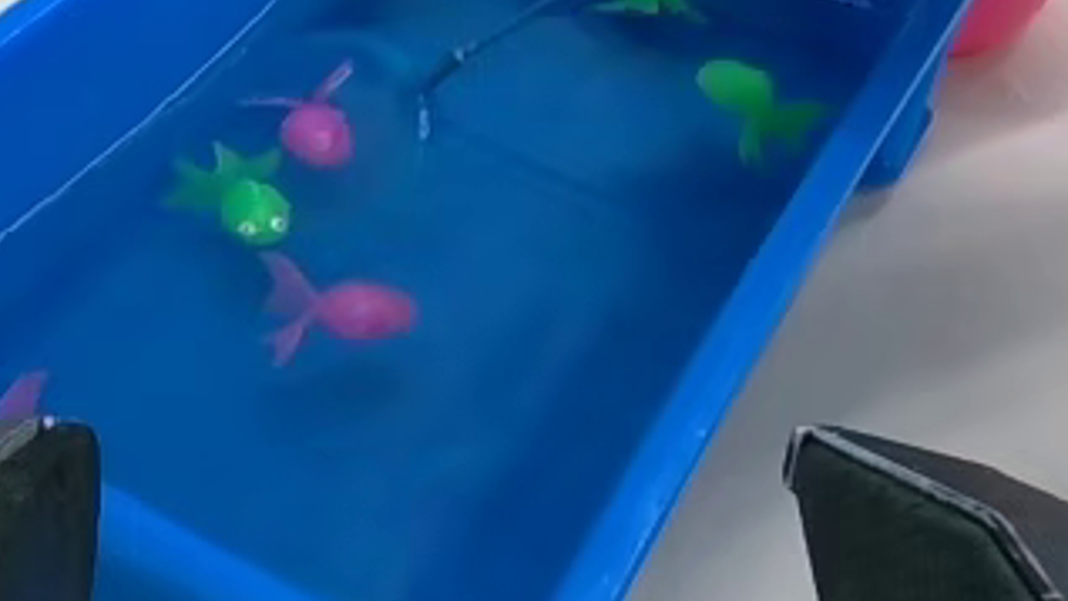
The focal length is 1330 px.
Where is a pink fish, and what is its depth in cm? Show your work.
Position in the image: (361, 310)
Endpoints: (268, 309), (413, 302)
Apparent size = sqrt((413 - 268)**2 + (309 - 302)**2) = 145 px
Real size ~ 3.6 cm
Depth = focal length * real size / apparent size = 1330 * 3.6 / 145 = 33.0 cm
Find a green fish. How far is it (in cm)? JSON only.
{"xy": [233, 189], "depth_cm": 35.6}
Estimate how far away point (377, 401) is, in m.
0.316
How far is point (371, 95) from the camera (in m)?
0.391
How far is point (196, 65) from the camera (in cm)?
36.9
